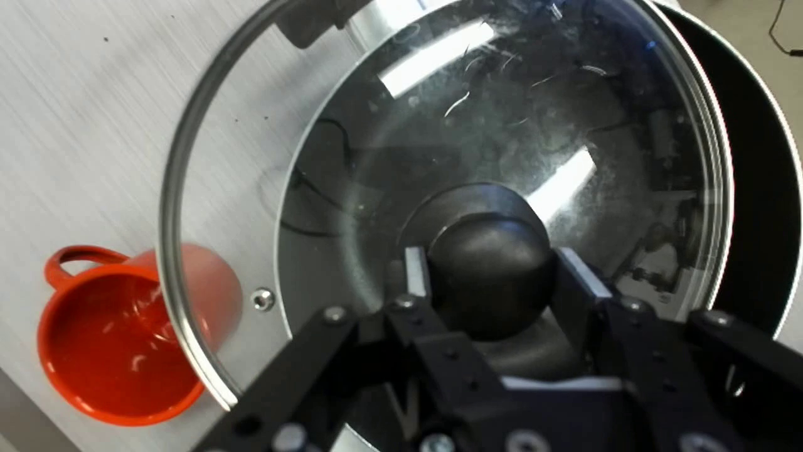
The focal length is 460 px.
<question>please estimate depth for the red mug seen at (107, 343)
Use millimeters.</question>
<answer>The camera is 298 mm from the red mug seen at (107, 343).</answer>
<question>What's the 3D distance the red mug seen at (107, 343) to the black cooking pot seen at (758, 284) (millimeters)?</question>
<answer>Best guess: 382 mm.</answer>
